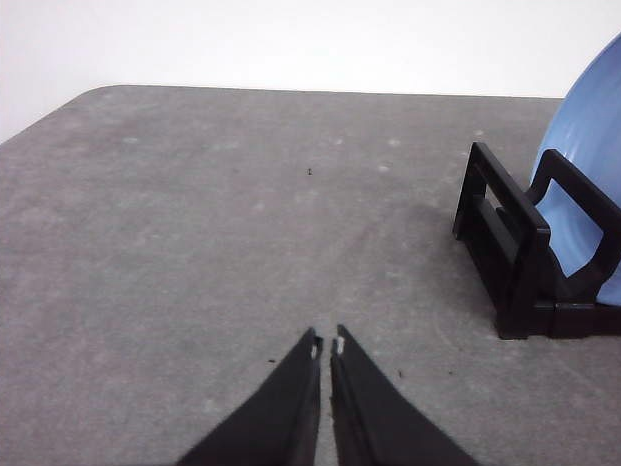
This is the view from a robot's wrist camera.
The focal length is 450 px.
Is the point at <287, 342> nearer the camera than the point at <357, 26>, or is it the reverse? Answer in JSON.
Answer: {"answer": "point at <287, 342>"}
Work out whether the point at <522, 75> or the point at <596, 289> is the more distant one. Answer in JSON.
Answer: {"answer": "point at <522, 75>"}
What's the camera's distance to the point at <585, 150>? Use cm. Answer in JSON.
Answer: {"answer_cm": 35.0}
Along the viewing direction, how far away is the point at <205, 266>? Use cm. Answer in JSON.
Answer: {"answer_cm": 33.8}
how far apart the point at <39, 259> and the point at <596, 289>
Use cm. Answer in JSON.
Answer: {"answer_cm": 37.8}
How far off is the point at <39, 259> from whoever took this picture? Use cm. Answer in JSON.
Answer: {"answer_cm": 34.6}
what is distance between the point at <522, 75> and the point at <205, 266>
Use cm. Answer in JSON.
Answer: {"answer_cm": 57.3}
